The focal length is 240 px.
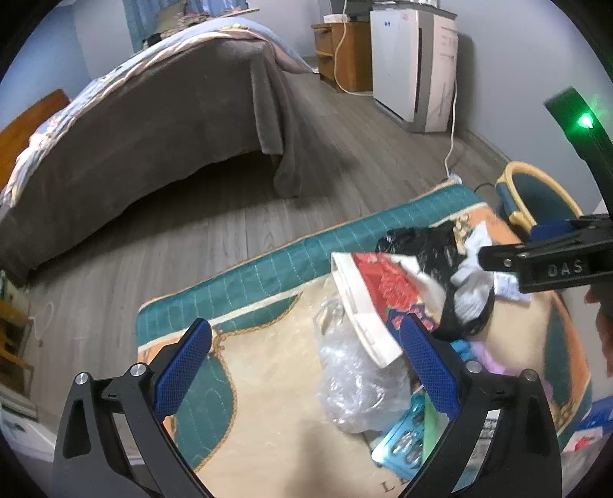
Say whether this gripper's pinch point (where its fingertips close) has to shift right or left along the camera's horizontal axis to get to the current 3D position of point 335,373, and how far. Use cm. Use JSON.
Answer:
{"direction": "right", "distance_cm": 2.0}

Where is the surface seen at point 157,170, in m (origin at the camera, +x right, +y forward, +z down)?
(-0.433, 0.553, -0.238)

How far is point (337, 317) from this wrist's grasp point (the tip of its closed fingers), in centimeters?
9.3

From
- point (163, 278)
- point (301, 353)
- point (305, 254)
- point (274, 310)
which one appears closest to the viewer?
point (301, 353)

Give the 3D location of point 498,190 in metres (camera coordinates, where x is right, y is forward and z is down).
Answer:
(0.290, 0.261, -0.095)

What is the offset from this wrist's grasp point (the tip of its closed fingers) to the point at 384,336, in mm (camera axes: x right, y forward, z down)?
(54, 20, 23)

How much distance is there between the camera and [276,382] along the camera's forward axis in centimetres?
19.1

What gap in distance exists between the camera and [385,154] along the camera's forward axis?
0.766 meters

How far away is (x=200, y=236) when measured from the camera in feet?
2.061

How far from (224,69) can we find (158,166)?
1.069ft

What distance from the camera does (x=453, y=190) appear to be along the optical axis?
0.287m

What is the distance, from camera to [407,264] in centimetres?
17.0

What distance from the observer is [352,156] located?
2.529 ft

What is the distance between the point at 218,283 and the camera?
0.801 feet

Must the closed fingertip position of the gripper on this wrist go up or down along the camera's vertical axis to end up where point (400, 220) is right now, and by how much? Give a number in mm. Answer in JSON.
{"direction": "up", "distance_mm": 74}

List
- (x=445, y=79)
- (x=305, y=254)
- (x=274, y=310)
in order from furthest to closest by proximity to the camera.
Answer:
(x=445, y=79) > (x=305, y=254) > (x=274, y=310)

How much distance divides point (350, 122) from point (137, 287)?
3.466 feet

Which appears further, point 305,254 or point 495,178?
point 495,178

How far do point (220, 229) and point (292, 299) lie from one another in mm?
479

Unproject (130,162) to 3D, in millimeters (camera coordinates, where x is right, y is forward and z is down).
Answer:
(-517, 508, -263)

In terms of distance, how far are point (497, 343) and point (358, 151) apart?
0.774 meters

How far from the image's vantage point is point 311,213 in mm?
627

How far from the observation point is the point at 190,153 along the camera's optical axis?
540mm

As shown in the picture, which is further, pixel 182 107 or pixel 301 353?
pixel 182 107

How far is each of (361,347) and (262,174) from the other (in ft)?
2.359

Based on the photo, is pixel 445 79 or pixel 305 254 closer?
pixel 305 254

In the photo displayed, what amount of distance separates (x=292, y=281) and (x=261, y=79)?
46.9 centimetres
